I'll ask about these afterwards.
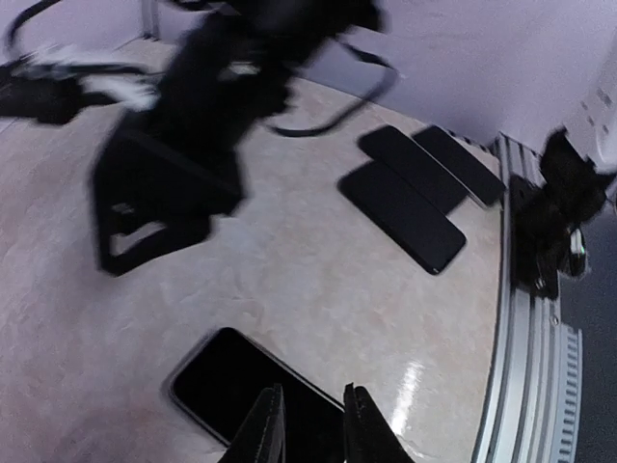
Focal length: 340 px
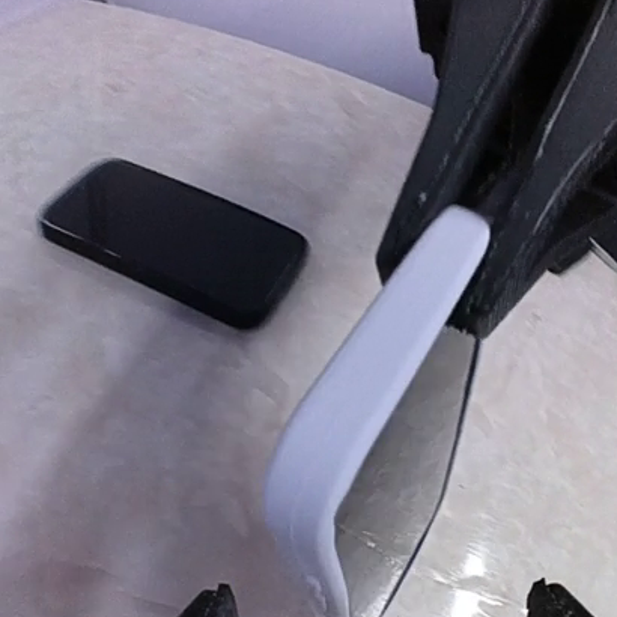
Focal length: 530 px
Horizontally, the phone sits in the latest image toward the left.
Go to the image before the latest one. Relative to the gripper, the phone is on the right.
